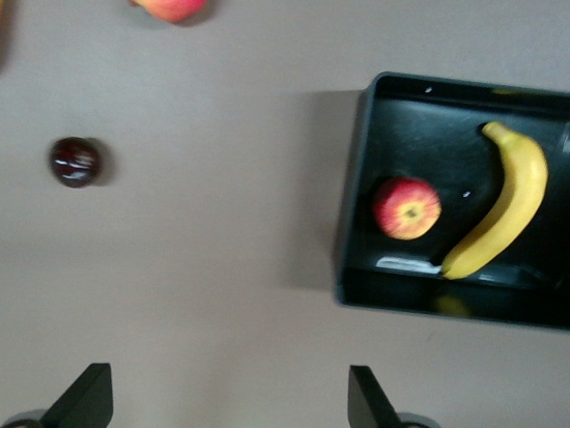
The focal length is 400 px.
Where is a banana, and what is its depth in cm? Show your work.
Pixel: (513, 211)
Edge pixels: (481, 267), (521, 133)
Size in the image = √((521 - 481)² + (267 - 133)²) = 140 px
True size ≈ 16.0 cm
Depth = focal length · true size / size in the image = 400 · 16.0 / 140 = 45.7 cm
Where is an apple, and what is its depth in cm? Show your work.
Pixel: (407, 203)
Edge pixels: (372, 208), (440, 208)
Size in the image = 440 - 372 = 68 px
True size ≈ 7.3 cm
Depth = focal length · true size / size in the image = 400 · 7.3 / 68 = 42.9 cm
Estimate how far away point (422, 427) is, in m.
0.105
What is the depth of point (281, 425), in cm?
61.3
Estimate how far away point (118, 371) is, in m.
0.603
